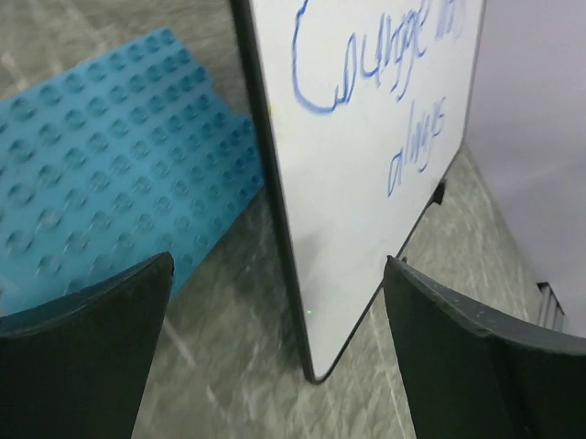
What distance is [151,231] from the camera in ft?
0.655

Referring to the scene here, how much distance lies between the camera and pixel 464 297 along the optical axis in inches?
4.00

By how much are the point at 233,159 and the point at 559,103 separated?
57.3cm

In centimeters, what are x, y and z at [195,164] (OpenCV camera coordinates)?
(-6.2, -3.7, 23.1)

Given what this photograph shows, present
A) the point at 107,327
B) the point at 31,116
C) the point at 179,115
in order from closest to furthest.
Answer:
the point at 107,327 → the point at 31,116 → the point at 179,115

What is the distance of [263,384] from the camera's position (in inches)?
9.38

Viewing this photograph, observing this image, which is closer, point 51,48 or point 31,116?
point 31,116

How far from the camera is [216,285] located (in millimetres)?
238

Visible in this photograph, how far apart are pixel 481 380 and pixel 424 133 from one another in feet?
0.909

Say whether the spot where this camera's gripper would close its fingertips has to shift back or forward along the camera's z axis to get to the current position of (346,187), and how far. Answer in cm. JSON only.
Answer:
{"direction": "forward", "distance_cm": 5.3}

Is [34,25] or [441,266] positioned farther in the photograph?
[441,266]

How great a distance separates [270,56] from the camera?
0.400ft

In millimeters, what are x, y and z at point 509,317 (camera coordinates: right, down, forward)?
(55, 24, 89)

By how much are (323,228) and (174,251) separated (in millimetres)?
87

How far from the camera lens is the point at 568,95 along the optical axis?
0.548 metres

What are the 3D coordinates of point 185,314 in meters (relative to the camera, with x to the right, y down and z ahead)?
(-0.065, 0.057, 0.219)

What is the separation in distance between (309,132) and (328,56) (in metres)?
0.034

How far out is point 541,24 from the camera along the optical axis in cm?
53.4

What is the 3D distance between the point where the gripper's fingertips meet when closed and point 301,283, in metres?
0.038

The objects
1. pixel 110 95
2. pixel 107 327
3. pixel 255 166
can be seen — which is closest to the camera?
pixel 107 327

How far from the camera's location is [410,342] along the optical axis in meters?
0.117

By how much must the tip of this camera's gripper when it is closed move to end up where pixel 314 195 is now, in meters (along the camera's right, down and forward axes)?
(0.017, -0.030, 0.024)

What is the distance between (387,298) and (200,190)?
0.137 metres

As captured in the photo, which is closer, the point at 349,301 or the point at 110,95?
the point at 110,95

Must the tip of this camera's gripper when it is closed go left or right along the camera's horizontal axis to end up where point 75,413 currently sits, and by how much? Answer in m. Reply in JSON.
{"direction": "left", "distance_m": 0.046}

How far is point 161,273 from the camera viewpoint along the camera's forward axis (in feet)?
0.453

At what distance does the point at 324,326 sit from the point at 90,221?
0.145 metres
